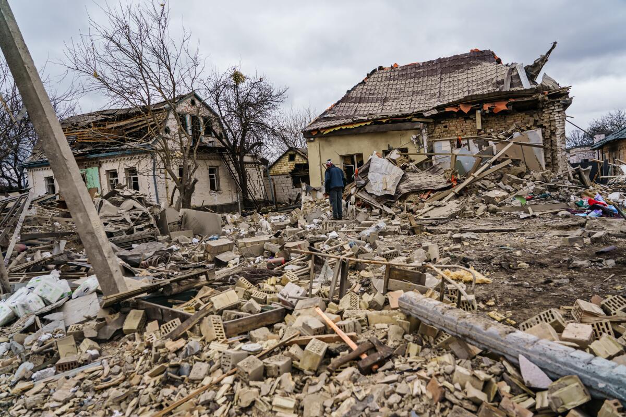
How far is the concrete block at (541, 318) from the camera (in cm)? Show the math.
Edge pixels: (519, 324), (564, 327)
Real span ~ 39.4 cm
Span in the image = sqrt((564 - 519)**2 + (327 - 324)**2) = 45 px
Focal length ~ 360 px
Distance = focal length * real span / span in the image = 360 * 39.4 / 45 = 315.2 cm
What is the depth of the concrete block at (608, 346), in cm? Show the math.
Edge pixels: (602, 333), (622, 354)
Real span ~ 19.2 cm
Span in the image = sqrt((622 - 602)**2 + (354 - 333)**2) = 29 px
Distance = focal length * real span / span in the image = 360 * 19.2 / 29 = 238.3 cm
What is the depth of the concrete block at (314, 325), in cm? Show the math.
Edge pixels: (301, 326), (325, 326)
Real span ~ 22.4 cm
Span in the image = 325 - 301 = 24 px
Distance = focal length * real span / span in the image = 360 * 22.4 / 24 = 336.0 cm
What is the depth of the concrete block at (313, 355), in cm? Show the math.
Edge pixels: (320, 340), (305, 370)
Real span ~ 27.0 cm
Span in the image = sqrt((320 - 305)**2 + (370 - 340)**2) = 34 px
Distance = focal length * real span / span in the image = 360 * 27.0 / 34 = 285.9 cm
